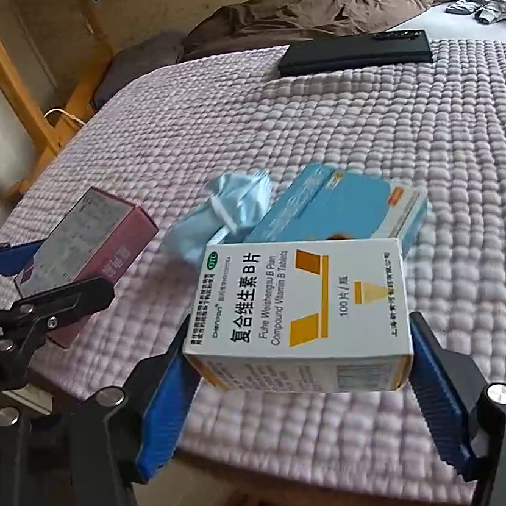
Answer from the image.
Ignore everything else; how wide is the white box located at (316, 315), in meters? 0.057 m wide.
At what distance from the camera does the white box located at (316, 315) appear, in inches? 3.8 in, roughly.
